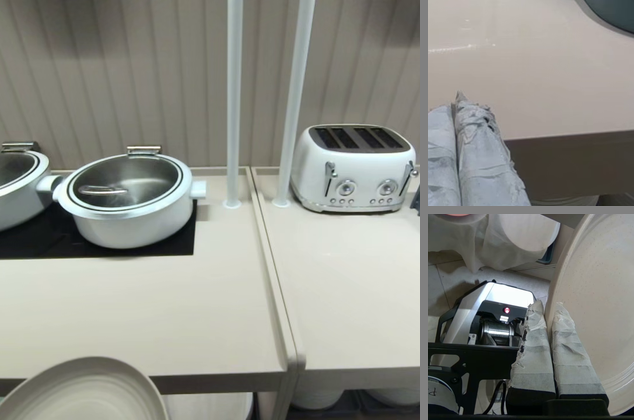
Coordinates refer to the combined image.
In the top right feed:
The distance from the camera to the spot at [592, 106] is 39.1 cm.
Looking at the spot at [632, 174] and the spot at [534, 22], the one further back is the spot at [534, 22].
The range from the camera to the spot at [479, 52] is 44.7 cm.
